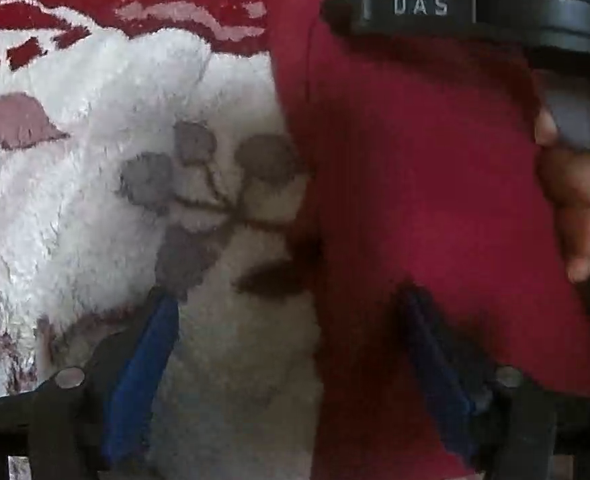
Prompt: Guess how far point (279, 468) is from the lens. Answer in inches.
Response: Looks like 4.6 inches.

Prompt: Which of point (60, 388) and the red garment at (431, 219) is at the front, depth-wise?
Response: Point (60, 388).

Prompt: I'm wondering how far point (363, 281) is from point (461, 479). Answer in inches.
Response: Just about 3.4 inches.

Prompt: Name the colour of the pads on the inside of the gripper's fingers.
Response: blue

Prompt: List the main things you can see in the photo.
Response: red cloth, floral-patterned fabric, gripper fingers, part of a hand, black device

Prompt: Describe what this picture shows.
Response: A gripper with two fingers is held over a plain red cloth lying on a pale, plush fabric with a floral pattern, with part of a person's hand at the right edge.

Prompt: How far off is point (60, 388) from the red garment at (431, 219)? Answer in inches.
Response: ~4.6 inches

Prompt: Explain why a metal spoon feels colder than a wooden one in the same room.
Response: Metal conducts heat away from your hand faster than wood does, so it feels colder even at the same temperature.

